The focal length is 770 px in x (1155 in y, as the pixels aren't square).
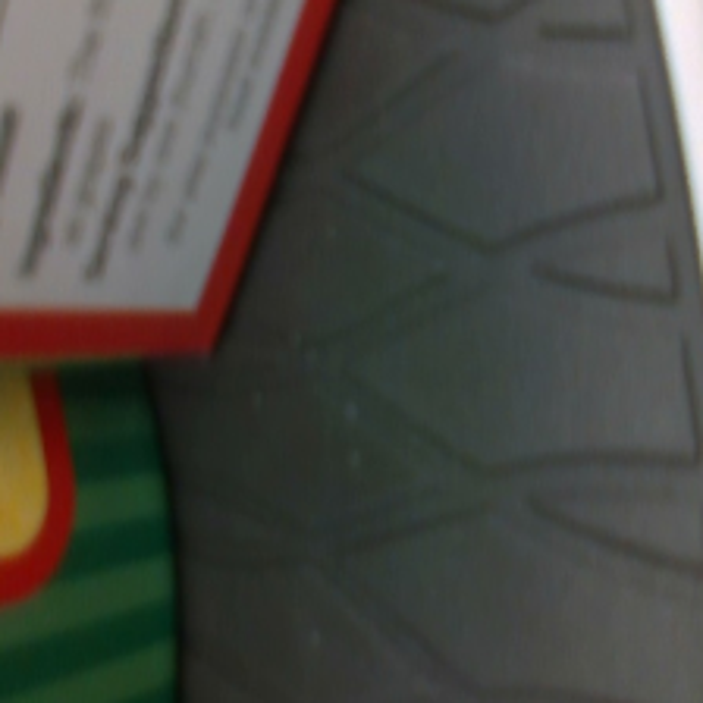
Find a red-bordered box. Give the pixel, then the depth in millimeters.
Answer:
(139,174), 52 millimeters

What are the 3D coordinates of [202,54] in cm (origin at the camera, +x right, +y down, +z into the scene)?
(-1.1, -1.3, 5.1)

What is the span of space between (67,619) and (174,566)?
11mm

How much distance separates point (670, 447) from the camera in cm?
4.5

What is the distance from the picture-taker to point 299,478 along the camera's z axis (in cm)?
6.2

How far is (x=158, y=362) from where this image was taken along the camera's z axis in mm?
71

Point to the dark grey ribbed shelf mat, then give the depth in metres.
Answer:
(472, 393), 0.053 metres

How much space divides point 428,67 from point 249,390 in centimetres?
2.4

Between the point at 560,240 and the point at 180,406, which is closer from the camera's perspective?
the point at 560,240

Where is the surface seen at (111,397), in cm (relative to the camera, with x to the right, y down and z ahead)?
(-2.2, 0.3, 6.8)

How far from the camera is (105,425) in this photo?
6.7 cm

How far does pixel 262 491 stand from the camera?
0.211 ft

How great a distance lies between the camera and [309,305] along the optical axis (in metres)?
0.061

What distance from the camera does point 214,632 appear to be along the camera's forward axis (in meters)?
0.068

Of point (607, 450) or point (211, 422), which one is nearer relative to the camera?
point (607, 450)

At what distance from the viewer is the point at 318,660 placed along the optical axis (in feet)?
0.200
